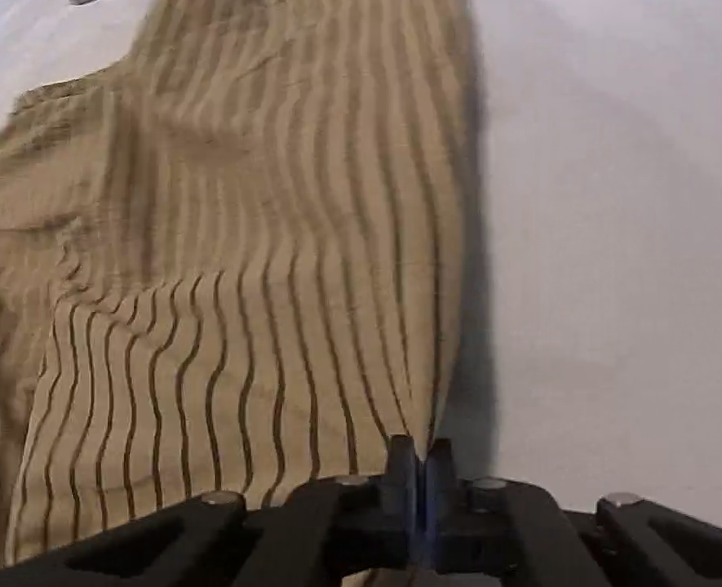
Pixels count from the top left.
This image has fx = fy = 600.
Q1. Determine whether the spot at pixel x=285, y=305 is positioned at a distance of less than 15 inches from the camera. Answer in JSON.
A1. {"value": true}

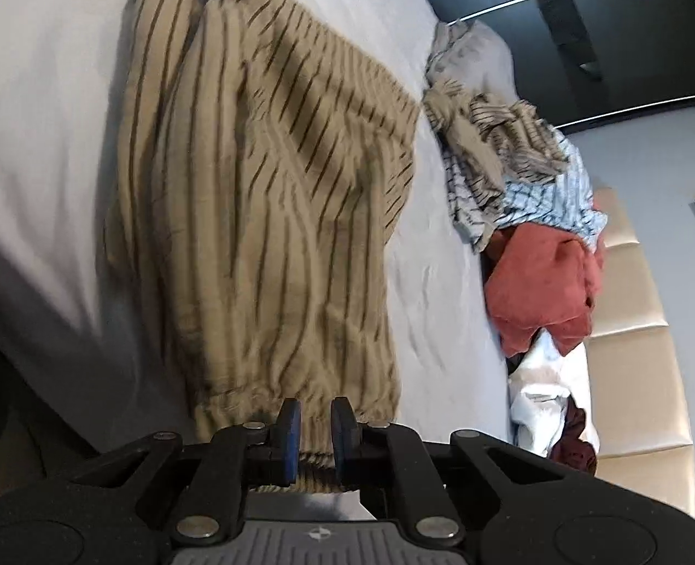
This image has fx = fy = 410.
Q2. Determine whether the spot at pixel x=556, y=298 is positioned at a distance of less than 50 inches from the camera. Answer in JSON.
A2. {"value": true}

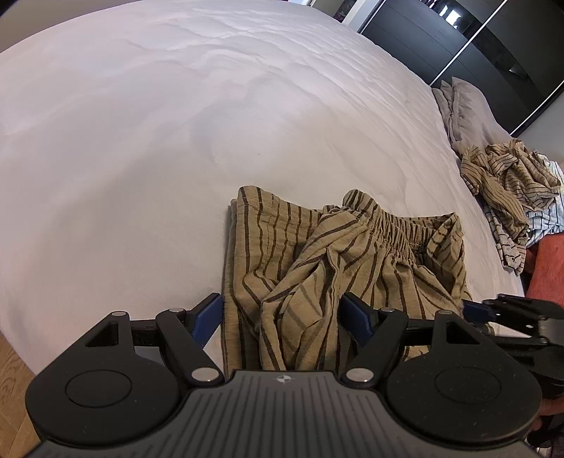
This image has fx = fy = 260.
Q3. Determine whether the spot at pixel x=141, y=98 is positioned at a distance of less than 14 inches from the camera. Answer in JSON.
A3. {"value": true}

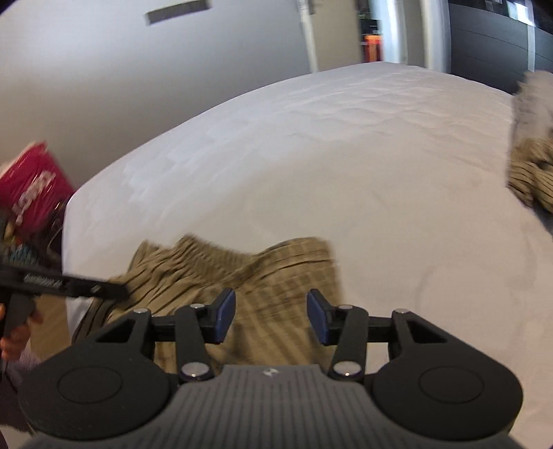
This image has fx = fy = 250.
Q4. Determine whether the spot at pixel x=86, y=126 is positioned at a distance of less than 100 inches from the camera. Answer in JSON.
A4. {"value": true}

